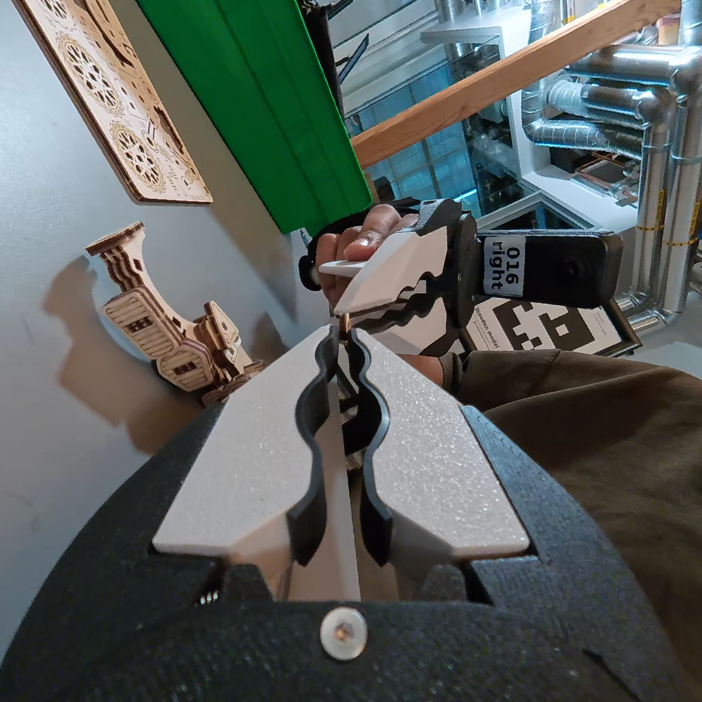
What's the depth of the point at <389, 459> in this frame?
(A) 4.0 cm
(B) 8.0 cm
(B)

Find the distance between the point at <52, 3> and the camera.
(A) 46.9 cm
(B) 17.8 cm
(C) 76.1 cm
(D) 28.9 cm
(B)

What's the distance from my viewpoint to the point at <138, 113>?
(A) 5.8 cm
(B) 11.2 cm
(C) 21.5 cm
(C)

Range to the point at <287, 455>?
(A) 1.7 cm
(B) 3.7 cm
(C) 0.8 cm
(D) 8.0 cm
(D)

